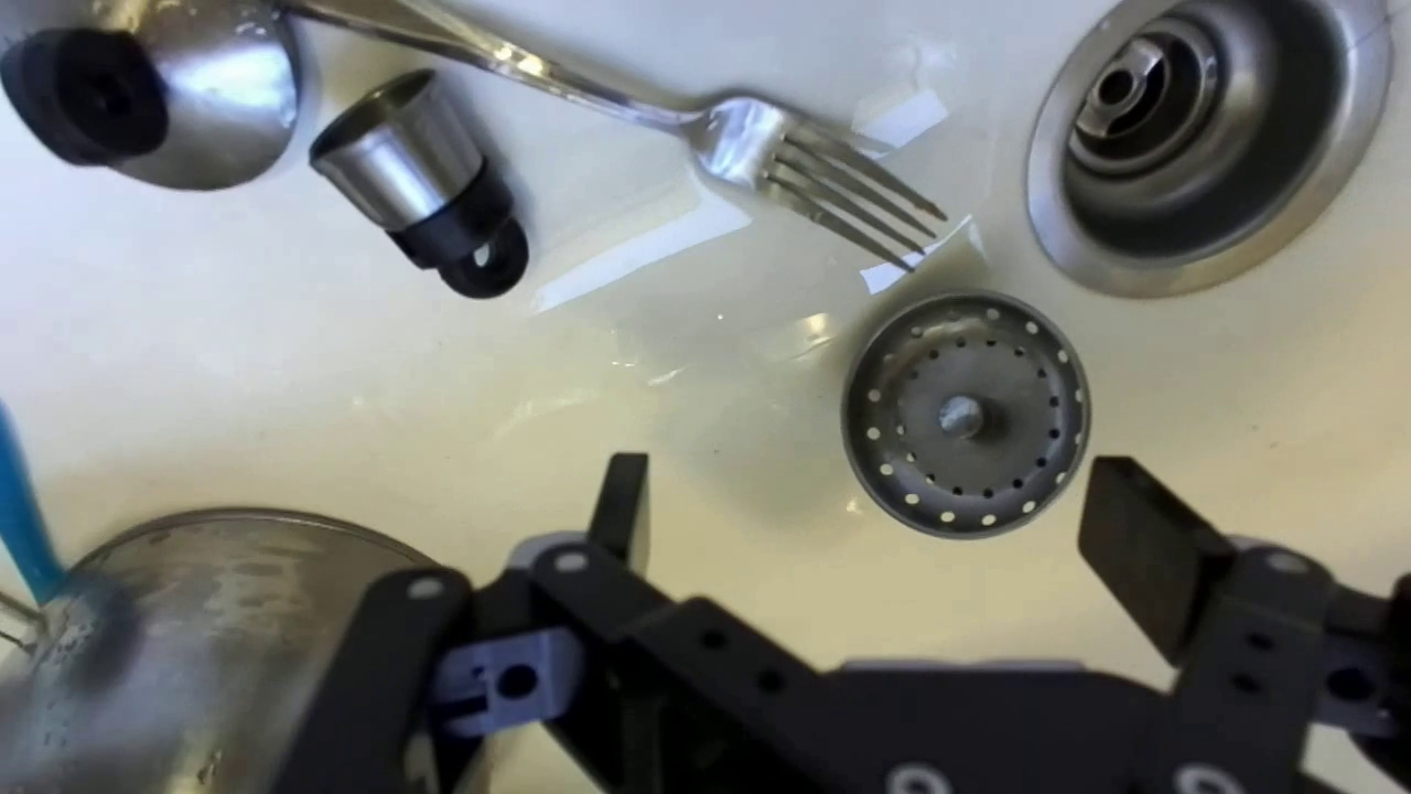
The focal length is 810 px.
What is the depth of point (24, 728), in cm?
27.1
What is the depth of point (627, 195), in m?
0.250
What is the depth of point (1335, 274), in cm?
28.4
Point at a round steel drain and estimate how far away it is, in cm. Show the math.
Position in the image: (1247, 175)
Edges: (1029, 149), (1366, 149)
Apparent size = 1366 - 1029 = 337 px
Physical size ≈ 11.2 cm
Depth = focal length · physical size / apparent size = 810 · 11.2 / 337 = 26.9 cm
